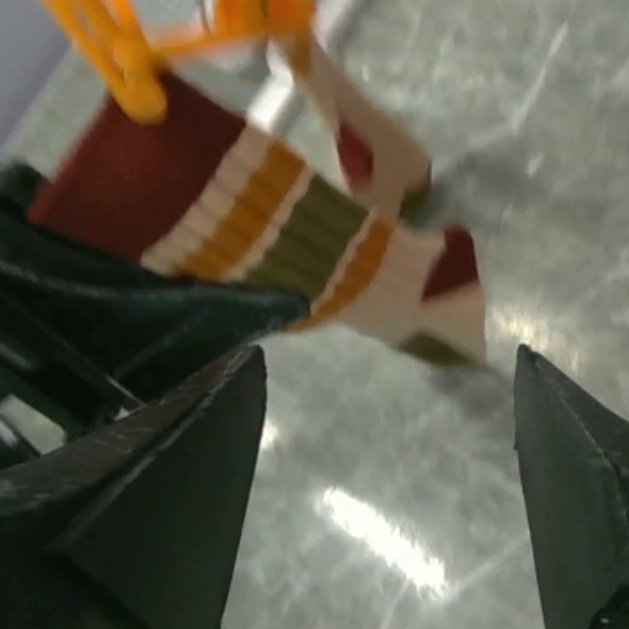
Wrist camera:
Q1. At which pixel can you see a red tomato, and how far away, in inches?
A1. I can't find the red tomato in this picture.

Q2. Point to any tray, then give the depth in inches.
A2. I'd need a view that shows the tray, and this one doesn't.

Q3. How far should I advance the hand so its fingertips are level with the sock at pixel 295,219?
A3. Approximately 4 inches.

